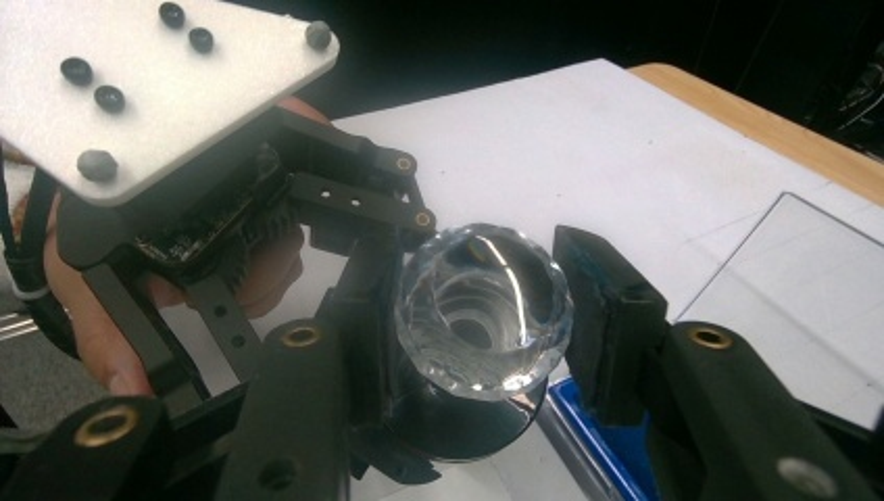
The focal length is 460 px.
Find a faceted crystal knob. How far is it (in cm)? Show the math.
Location: (482, 299)
Opposite edges: (396, 298), (569, 326)
Size in the image = √((569 - 396)² + (326 - 298)²) = 175 px
Actual size ≈ 3.3 cm
Distance = focal length · actual size / size in the image = 460 · 3.3 / 175 = 8.7 cm
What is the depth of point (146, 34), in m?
0.09
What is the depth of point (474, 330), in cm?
9.0
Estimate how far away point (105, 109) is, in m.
0.08
